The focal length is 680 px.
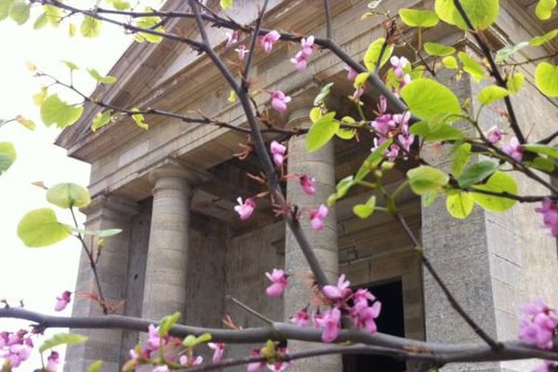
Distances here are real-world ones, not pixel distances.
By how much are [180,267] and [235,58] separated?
4.32 m

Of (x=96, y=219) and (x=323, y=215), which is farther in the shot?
(x=96, y=219)

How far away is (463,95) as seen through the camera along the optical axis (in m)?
8.75

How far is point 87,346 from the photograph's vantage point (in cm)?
1484

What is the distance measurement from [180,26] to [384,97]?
11.9 metres

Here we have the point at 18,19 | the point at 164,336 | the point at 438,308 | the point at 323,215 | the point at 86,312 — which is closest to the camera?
the point at 164,336

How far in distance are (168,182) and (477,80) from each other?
1149cm

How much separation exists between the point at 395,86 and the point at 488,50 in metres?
0.86

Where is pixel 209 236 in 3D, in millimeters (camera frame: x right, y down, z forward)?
(-1860, 1361, 18297)

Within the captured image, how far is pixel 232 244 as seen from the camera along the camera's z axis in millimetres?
18578

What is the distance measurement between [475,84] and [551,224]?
22.9ft

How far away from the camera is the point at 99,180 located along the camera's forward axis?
16.4m

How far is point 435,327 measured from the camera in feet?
25.3

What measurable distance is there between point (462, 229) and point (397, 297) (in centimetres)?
816

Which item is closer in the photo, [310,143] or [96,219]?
[310,143]

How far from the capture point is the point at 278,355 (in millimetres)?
1985

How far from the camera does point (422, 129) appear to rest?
2232 millimetres

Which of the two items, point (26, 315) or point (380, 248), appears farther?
point (380, 248)

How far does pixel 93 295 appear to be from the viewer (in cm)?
217

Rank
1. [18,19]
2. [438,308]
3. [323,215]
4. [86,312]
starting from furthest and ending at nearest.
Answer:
[86,312] > [438,308] > [18,19] > [323,215]

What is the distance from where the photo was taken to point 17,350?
2.35 m

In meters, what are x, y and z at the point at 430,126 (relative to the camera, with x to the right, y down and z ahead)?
(0.49, -0.19, 2.19)

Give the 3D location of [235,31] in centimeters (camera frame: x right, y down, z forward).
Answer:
(-24, -86, 379)
